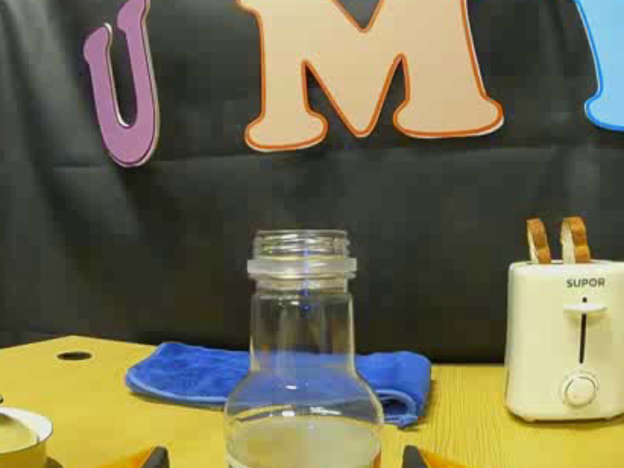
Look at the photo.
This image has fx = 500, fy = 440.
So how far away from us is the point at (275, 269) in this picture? Approx. 164 millimeters
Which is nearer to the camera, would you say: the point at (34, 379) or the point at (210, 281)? The point at (34, 379)
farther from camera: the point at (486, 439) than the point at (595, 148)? Nope
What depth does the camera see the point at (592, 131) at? Approx. 558 millimeters
